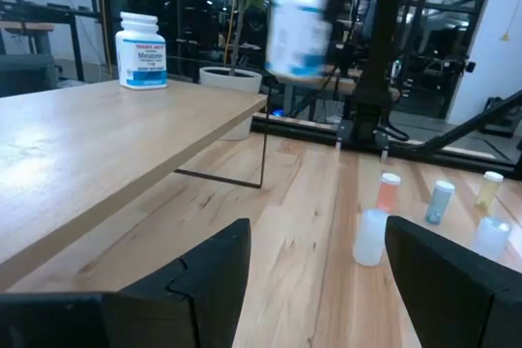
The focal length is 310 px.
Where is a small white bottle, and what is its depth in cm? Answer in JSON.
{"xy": [141, 44], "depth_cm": 35.8}
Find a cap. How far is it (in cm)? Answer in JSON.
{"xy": [491, 175], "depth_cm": 53.1}
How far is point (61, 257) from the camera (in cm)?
31.3
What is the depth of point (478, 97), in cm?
378.3
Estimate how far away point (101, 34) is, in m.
3.340
